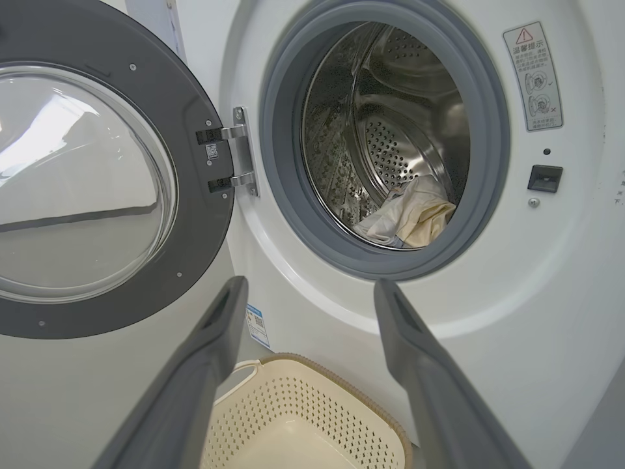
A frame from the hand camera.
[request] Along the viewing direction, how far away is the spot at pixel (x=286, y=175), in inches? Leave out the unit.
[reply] 18.5
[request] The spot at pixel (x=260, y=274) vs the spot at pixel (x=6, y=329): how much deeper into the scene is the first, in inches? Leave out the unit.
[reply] 7.3
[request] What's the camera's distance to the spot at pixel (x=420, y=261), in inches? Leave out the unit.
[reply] 14.1
